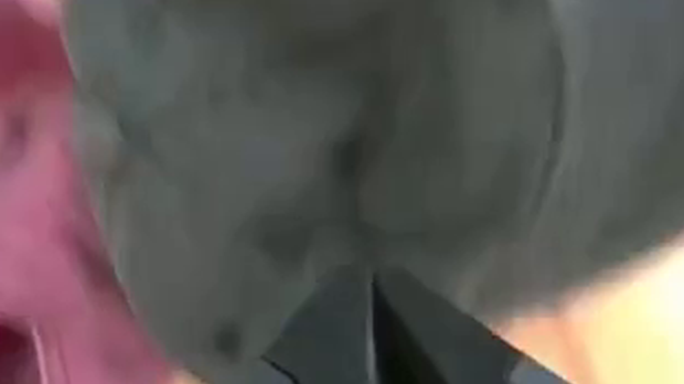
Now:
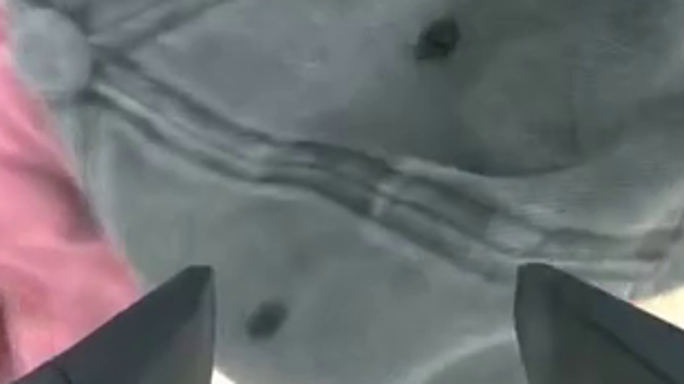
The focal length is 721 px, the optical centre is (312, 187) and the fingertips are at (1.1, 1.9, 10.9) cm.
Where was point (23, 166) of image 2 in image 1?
[51, 226]
